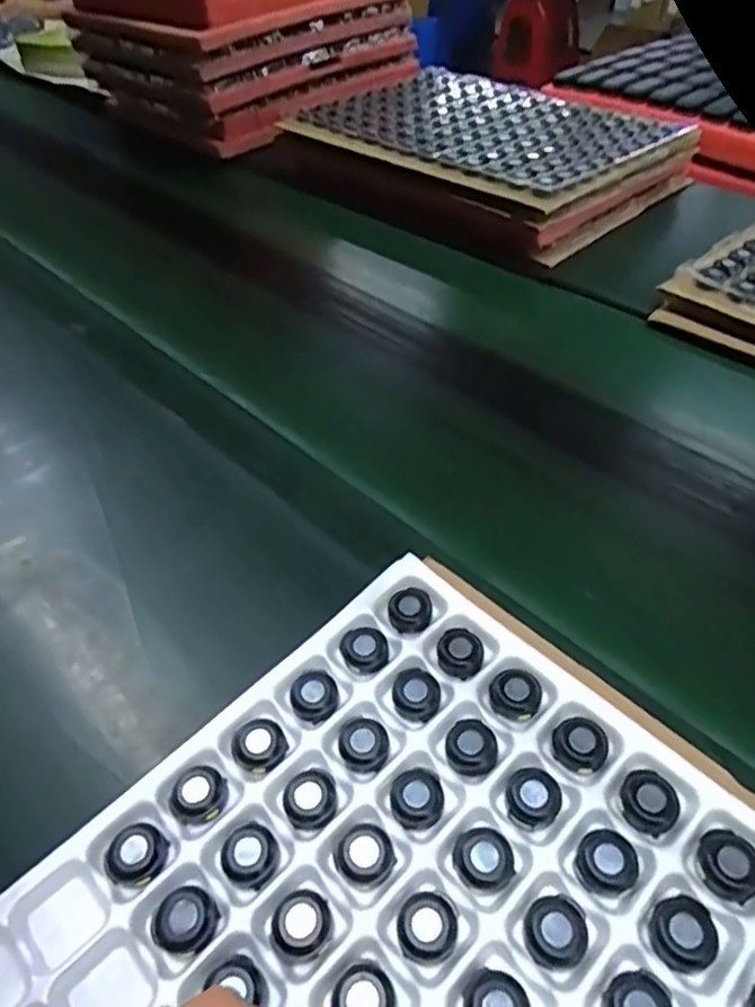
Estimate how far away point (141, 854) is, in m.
0.349
